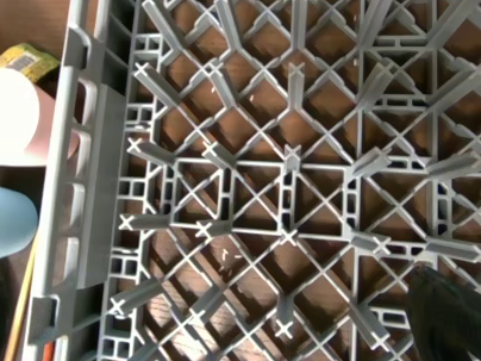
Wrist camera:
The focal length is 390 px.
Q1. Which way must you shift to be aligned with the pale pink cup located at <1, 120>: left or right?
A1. left

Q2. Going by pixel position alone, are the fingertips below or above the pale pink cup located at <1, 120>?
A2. Below.

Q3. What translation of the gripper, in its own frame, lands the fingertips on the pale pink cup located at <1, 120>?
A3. 16.2 cm left, then 2.4 cm down, then 20.8 cm forward.

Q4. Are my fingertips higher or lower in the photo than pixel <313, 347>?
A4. Higher.

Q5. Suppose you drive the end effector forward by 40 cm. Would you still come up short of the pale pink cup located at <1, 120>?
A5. Nope.

